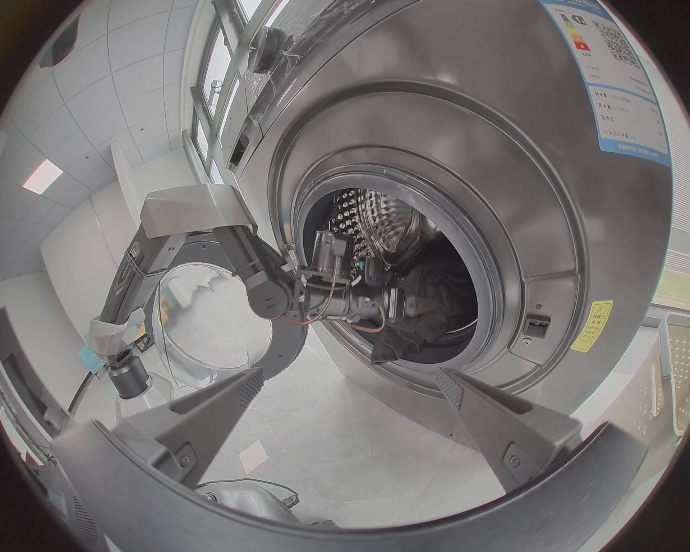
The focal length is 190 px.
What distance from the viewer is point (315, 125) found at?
155mm

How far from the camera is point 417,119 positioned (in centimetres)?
9.9

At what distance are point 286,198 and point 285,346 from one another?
33.6cm

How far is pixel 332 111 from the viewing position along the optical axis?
0.132 m

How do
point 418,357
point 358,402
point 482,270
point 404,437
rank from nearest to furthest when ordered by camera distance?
point 482,270 < point 418,357 < point 404,437 < point 358,402

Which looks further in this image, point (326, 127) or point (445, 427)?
point (445, 427)

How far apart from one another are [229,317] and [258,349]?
4.30 inches

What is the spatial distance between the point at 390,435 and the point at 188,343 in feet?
1.983

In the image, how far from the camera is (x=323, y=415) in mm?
543

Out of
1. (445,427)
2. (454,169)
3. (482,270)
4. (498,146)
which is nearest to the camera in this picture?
(498,146)

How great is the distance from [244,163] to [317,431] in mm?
749

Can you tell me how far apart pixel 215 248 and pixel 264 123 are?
24.1 centimetres

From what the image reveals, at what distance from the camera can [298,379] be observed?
0.717 m

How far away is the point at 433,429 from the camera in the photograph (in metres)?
0.377

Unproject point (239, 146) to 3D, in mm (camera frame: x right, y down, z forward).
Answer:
(-183, -222, 255)

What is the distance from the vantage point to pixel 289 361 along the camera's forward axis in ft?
1.458

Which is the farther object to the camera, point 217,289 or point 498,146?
point 217,289

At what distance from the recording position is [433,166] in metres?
0.116

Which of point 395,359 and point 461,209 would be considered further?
point 395,359

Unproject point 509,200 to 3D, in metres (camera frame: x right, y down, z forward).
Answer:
(0.105, -0.048, 0.091)

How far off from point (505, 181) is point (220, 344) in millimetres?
571

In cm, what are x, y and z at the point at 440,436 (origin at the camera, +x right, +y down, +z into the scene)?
(25.5, 43.2, 36.9)

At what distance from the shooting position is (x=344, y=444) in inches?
17.13
